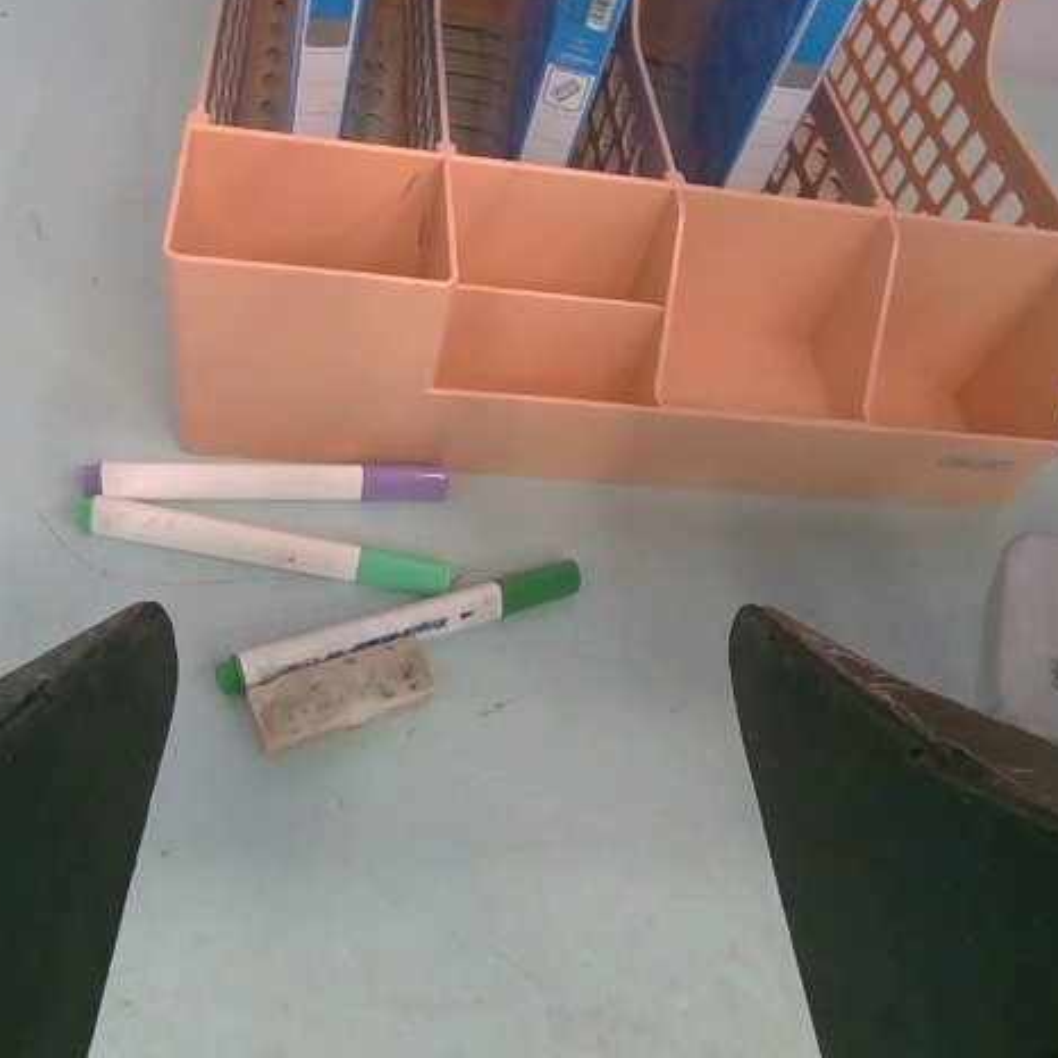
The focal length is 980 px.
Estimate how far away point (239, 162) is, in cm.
31.5
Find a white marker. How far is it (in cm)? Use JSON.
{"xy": [121, 518], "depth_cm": 31.0}
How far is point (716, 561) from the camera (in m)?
0.35
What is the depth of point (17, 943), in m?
0.10
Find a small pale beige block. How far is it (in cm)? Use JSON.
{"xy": [321, 700], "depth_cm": 28.5}
